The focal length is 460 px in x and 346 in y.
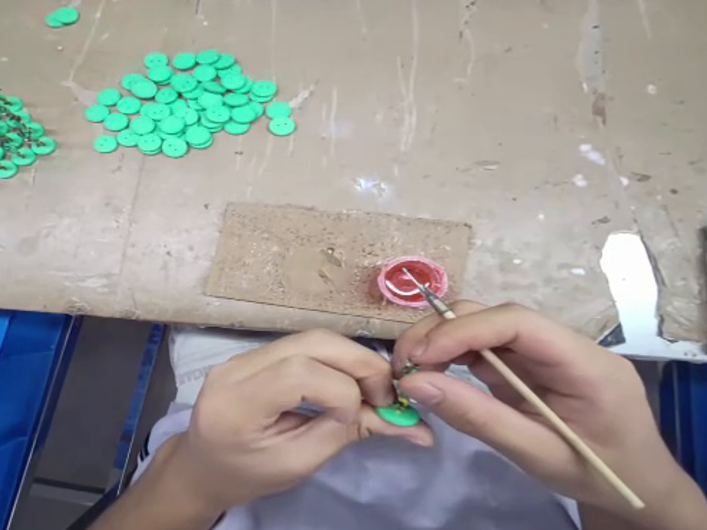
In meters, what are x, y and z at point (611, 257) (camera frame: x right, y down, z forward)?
(0.157, -0.008, 0.322)

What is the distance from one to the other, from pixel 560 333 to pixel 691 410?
48.2 cm

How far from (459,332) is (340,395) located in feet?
0.177

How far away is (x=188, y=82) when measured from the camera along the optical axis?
0.301 m

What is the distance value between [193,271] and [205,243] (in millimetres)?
26

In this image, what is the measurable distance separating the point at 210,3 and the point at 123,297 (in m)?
0.300

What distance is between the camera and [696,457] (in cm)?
54.5

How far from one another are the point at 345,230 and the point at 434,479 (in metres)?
0.242

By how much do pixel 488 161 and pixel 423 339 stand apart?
0.640 feet

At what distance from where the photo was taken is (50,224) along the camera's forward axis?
11.28 inches

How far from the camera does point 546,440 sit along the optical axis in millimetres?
187

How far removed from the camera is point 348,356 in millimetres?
189

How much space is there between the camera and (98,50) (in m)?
0.301

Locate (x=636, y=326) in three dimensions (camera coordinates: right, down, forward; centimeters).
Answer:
(16.7, 4.8, 31.9)

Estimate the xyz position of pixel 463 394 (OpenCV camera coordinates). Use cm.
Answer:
(3.8, 6.3, 18.5)

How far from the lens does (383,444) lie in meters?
0.363

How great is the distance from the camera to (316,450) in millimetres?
194

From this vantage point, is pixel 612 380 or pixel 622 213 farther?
pixel 622 213

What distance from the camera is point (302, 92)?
313mm

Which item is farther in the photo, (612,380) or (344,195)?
(344,195)
